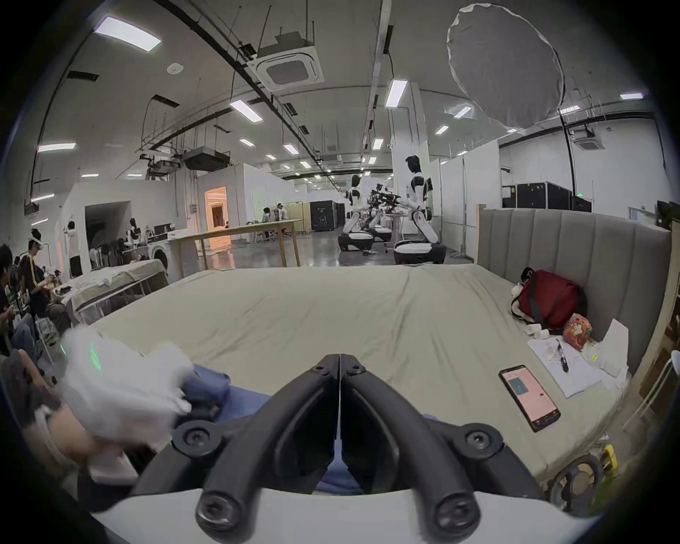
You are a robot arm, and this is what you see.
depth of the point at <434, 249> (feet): 7.9
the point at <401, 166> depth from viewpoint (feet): 17.4
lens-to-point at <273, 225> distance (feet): 6.5
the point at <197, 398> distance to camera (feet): 0.7
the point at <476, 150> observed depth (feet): 7.1
